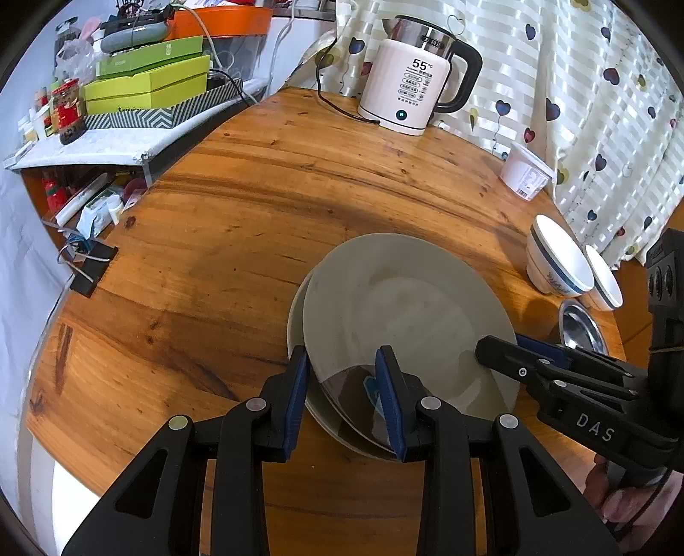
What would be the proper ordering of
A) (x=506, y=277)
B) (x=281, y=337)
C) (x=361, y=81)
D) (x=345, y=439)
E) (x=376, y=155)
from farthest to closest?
(x=361, y=81) → (x=376, y=155) → (x=506, y=277) → (x=281, y=337) → (x=345, y=439)

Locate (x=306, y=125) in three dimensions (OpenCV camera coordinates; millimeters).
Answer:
(-52, -247, 348)

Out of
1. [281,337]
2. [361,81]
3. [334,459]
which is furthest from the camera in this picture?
[361,81]

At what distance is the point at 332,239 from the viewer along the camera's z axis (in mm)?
218

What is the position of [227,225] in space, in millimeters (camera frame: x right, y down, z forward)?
(-94, -52, 201)

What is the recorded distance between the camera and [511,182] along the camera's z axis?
1.366 ft

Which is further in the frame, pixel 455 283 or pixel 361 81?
pixel 361 81

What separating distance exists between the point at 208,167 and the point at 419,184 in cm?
25.6

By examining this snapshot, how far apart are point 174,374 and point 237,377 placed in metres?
0.041

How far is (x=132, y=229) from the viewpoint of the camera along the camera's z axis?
0.176 metres

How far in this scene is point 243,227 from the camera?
203 millimetres

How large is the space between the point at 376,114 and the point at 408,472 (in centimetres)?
52.3

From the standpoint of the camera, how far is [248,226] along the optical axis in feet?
0.674

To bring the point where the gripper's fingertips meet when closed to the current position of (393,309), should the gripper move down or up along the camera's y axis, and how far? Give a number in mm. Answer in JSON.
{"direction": "up", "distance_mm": 21}

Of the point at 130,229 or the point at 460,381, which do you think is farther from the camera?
the point at 130,229

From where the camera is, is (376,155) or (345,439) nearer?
(345,439)

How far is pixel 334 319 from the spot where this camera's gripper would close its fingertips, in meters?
0.019

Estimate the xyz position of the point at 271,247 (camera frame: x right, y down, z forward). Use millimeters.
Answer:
(-53, -31, 198)

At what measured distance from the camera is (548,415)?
78 mm

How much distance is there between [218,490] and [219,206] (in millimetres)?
222

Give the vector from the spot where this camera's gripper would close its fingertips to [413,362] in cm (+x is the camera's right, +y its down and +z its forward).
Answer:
(4.3, 0.9, 1.3)

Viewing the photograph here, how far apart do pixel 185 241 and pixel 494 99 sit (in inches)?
29.99

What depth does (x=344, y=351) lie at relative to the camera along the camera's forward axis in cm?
12.6

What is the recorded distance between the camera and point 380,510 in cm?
11.0

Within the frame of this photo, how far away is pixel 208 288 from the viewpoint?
16.7 cm

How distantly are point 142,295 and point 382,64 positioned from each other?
499mm

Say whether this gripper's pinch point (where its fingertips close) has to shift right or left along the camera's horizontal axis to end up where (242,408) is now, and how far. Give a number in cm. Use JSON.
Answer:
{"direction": "left", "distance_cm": 3.1}
